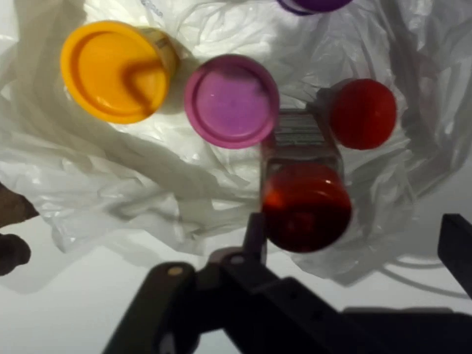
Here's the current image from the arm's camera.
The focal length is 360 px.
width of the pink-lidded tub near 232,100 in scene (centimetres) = 5.0
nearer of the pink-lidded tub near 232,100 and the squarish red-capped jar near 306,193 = squarish red-capped jar
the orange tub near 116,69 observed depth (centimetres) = 18.3
